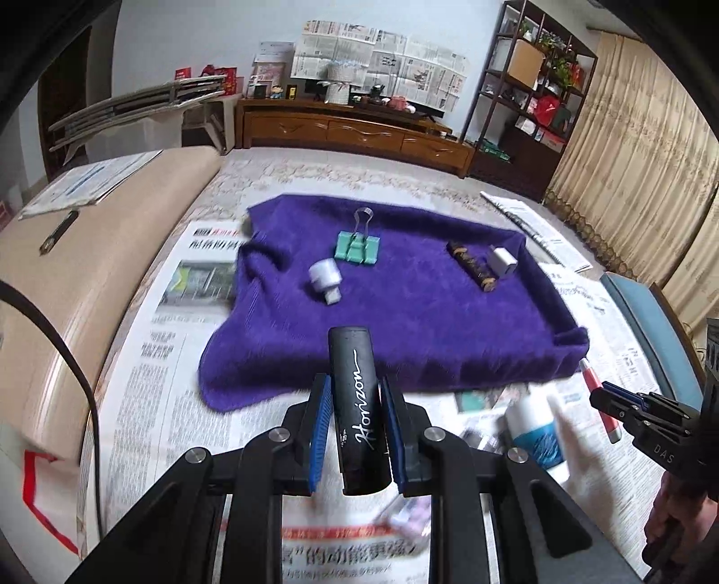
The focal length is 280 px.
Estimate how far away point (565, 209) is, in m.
2.012
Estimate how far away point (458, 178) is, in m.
1.970
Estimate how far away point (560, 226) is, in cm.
197.1
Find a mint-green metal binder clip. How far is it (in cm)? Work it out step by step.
Location: (355, 248)
Opposite edges: (341, 231), (379, 238)
Size in the image = sqrt((379 - 341)**2 + (238 - 231)**2) = 39 px
Actual size ~ 4.0 cm
Distance = focal length * actual size / size in the image = 280 * 4.0 / 39 = 28.7 cm
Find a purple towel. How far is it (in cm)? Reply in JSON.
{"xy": [440, 333], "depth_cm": 23.4}
